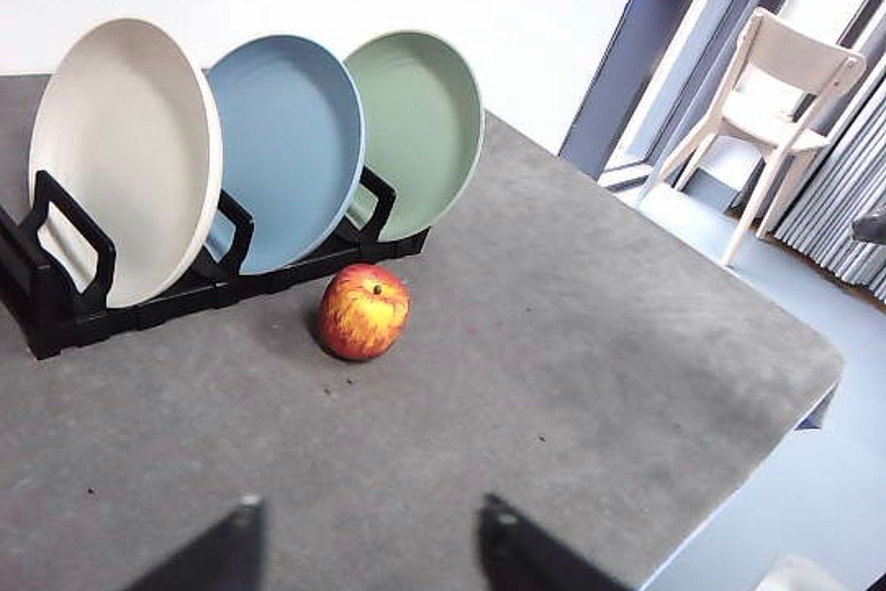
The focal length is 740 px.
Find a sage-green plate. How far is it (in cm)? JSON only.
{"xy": [415, 126], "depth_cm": 71.5}
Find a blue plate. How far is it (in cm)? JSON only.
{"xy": [287, 151], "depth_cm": 62.1}
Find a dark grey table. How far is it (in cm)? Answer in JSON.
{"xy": [0, 467], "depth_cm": 44.3}
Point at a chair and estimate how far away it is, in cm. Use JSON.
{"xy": [800, 54], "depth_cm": 276.6}
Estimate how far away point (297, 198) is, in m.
0.607
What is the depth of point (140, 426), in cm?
49.6
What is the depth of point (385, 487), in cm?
52.0
